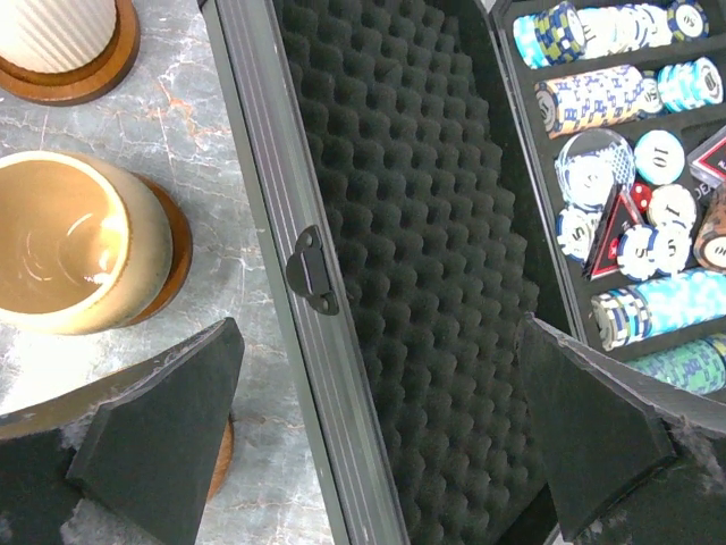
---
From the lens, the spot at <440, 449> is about 23.4 cm away.
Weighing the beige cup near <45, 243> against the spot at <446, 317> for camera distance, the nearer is the spot at <446, 317>.
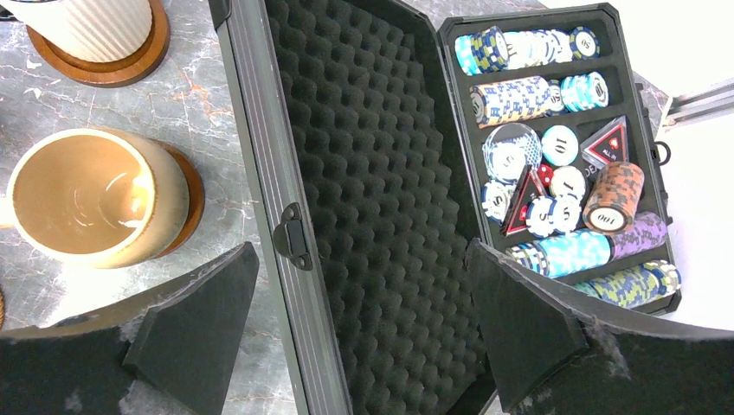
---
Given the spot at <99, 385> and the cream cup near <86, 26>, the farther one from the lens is the cream cup near <86, 26>.
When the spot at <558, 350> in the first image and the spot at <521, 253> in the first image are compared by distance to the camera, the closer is the spot at <558, 350> in the first image.
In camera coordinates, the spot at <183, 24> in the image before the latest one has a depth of 36.3 cm.
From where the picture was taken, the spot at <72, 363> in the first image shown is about 33.7 cm away.
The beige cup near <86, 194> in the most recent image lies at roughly 28.6 cm from the camera.
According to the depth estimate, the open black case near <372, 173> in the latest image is 27.2 cm from the camera.
